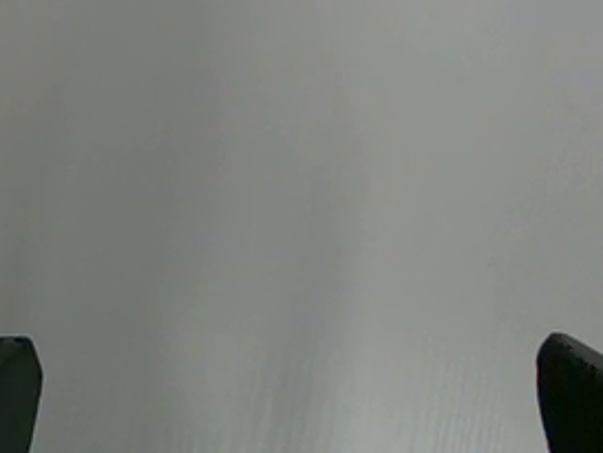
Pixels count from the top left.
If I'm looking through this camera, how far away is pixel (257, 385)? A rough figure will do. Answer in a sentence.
I'd say 14 inches.

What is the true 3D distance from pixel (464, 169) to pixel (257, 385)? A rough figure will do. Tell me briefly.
roughly 5 inches

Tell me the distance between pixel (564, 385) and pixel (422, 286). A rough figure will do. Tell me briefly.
Straight line: 10 inches.

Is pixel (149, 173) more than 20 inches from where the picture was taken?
No

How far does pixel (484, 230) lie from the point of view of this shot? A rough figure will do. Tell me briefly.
About 15 inches.

